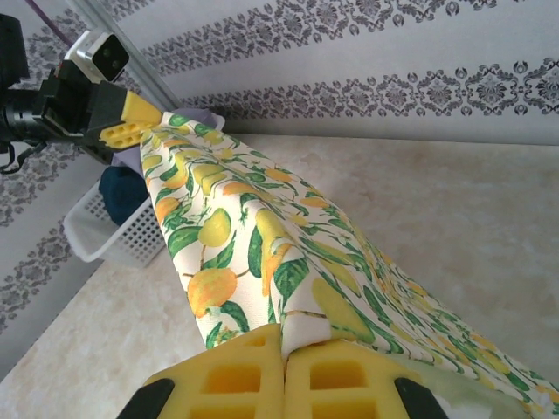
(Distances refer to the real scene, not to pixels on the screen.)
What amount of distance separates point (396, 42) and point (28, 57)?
2.187 ft

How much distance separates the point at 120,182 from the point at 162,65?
291mm

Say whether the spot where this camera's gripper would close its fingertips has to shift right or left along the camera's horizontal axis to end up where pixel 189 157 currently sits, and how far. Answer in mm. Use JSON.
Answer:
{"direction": "left", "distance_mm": 60}

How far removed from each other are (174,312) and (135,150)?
0.293 m

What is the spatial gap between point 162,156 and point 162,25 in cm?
50.7

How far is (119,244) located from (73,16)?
0.484 m

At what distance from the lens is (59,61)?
26.79 inches

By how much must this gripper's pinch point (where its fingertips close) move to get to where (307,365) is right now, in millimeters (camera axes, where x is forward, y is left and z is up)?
(-24, -5, 5)

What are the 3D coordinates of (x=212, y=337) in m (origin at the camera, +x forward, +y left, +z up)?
(0.116, 0.023, -0.042)

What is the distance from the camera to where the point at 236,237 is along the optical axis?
14.3 centimetres

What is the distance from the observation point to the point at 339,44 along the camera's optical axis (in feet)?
1.530

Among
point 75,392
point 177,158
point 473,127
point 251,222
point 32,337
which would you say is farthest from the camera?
point 32,337

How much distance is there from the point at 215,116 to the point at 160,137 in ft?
1.197

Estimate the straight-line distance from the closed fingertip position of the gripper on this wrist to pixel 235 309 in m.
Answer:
0.032

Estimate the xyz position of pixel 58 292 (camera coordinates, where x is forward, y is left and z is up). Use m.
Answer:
(0.748, 0.487, -0.175)

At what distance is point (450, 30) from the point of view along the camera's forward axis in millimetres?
373

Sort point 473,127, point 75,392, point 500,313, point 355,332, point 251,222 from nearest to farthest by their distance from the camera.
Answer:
point 355,332, point 251,222, point 500,313, point 473,127, point 75,392

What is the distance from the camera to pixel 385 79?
471 mm

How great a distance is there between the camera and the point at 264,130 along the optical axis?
742 mm

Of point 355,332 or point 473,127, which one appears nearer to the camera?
point 355,332

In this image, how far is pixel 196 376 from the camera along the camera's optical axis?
65mm

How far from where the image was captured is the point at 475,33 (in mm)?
361

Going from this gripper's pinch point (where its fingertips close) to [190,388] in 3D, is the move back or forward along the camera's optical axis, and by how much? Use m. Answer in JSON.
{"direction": "back", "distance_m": 0.033}

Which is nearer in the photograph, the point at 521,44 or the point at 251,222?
the point at 251,222

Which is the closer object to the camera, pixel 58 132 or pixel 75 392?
pixel 58 132

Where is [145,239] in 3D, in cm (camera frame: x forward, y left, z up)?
(61.4, 24.1, -4.7)

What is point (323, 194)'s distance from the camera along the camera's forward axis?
534mm
